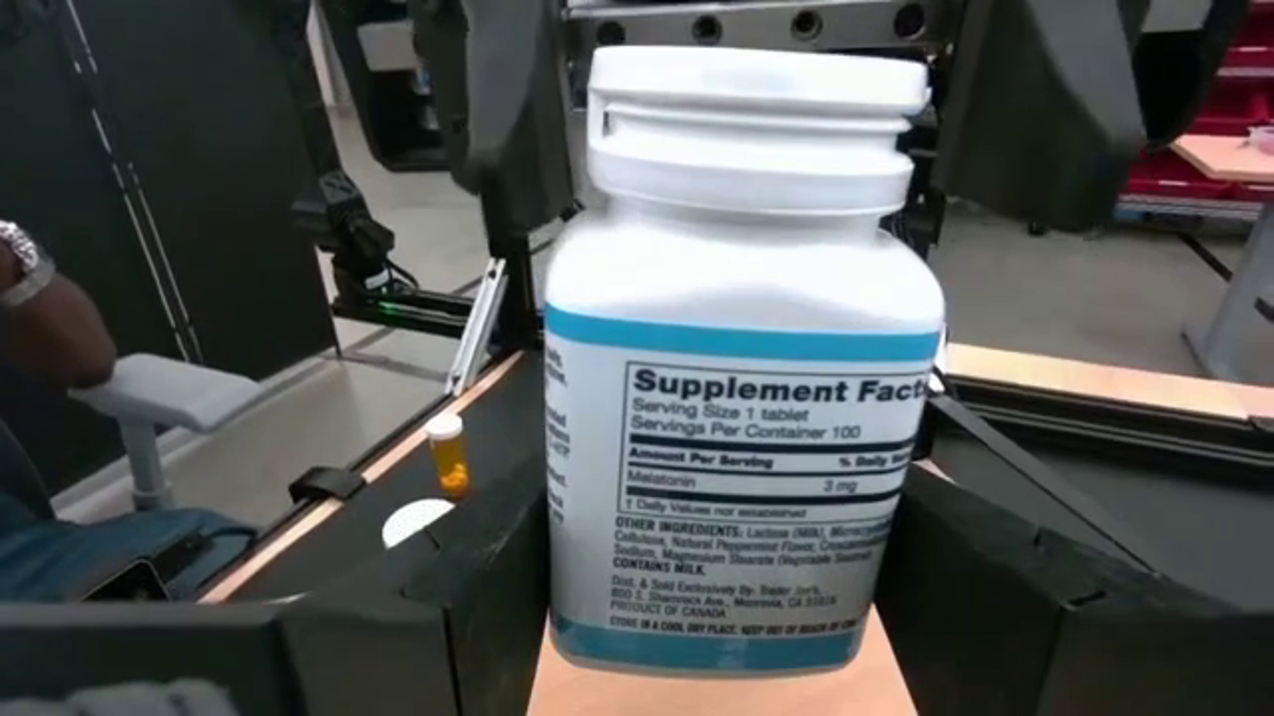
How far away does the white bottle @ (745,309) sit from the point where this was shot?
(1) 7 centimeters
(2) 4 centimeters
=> (1) 7 centimeters
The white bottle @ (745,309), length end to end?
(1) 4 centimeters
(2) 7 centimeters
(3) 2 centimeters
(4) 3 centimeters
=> (2) 7 centimeters
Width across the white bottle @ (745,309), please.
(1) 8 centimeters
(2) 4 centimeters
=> (2) 4 centimeters
